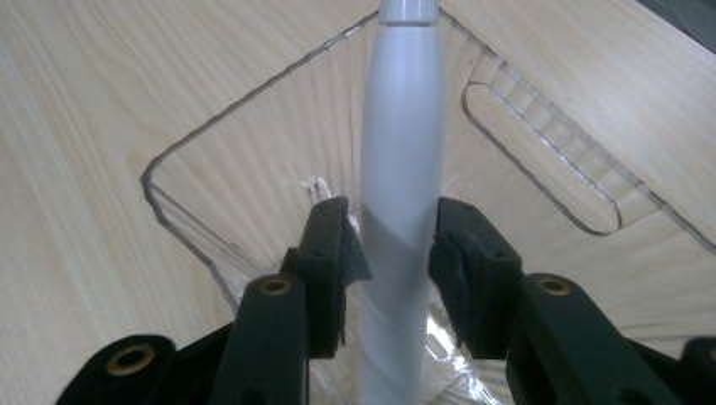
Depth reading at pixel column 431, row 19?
Roughly 8.0 centimetres from the viewpoint.
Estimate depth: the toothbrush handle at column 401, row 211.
Roughly 8.7 centimetres.
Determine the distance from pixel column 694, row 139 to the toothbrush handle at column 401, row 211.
24.8 centimetres
